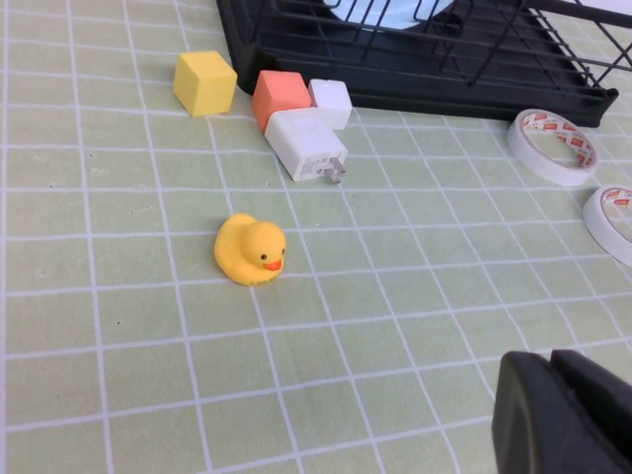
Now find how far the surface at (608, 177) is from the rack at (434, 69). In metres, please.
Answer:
approximately 0.207 m
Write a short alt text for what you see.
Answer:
A yellow toy duck, small colored blocks and rolls of tape sit on a tiled surface near a black rack.
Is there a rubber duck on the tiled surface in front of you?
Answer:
Yes, there is.
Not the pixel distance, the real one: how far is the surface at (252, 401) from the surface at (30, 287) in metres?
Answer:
approximately 0.142 m
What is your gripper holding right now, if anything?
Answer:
Nothing that can be seen.
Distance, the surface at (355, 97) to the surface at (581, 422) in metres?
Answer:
approximately 0.484 m
